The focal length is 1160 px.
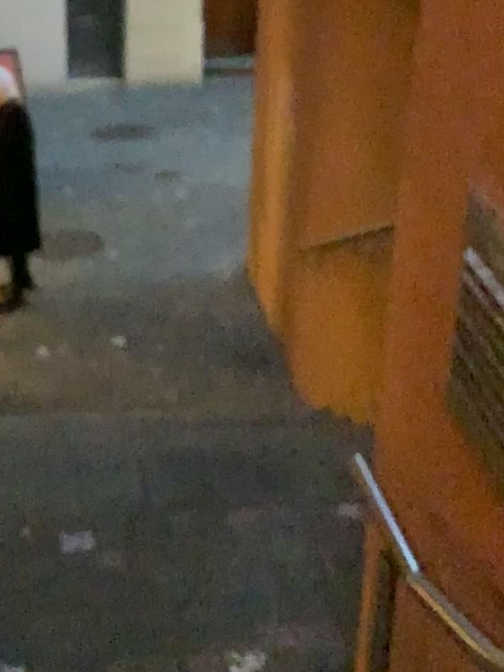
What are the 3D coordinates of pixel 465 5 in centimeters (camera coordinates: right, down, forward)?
(34, -52, 183)

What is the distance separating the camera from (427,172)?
207 centimetres

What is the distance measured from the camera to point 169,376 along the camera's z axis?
463 cm

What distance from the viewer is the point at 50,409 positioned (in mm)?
4328

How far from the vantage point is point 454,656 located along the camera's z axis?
199 centimetres

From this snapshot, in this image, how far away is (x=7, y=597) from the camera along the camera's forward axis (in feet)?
10.6

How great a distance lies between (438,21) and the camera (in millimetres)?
1990

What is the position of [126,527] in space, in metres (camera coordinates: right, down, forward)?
(-0.39, 0.58, 3.59)

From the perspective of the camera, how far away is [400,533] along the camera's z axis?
2.31 metres

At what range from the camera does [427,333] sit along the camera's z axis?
214cm

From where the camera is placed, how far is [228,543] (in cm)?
353
